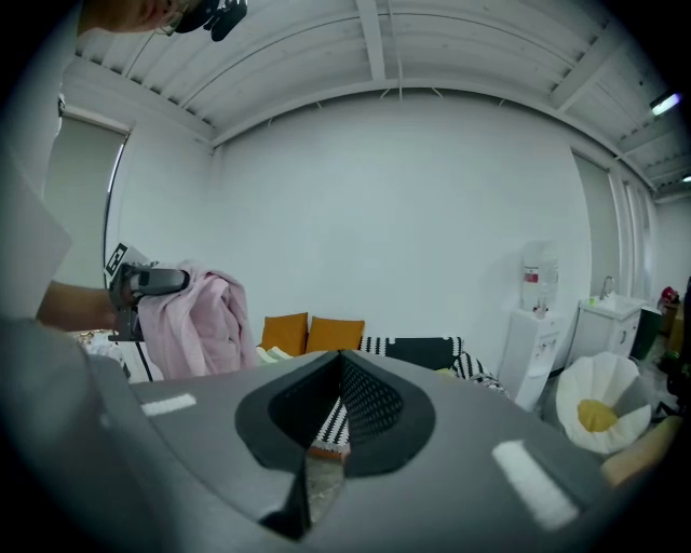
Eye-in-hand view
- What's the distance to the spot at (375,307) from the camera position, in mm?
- 1301 millimeters
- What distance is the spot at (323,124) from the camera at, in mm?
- 1318 millimeters
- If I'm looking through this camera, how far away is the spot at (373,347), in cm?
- 126.0 centimeters
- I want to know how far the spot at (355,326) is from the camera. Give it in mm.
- 1283 millimeters
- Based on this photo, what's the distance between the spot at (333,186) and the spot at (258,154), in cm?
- 105.6 centimeters
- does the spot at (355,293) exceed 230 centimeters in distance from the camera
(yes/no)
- no
